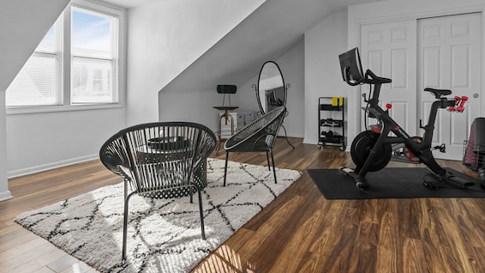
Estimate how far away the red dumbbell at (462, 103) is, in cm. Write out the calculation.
Edge pixels: (464, 95), (460, 112)
Physical size ≈ 17.6 cm
Apparent size = √((464 − 460)² + (112 − 95)²) = 17 px
Focal length ≈ 270 px
Depth = focal length × physical size ÷ apparent size = 270 × 17.6 ÷ 17 = 279.5 cm
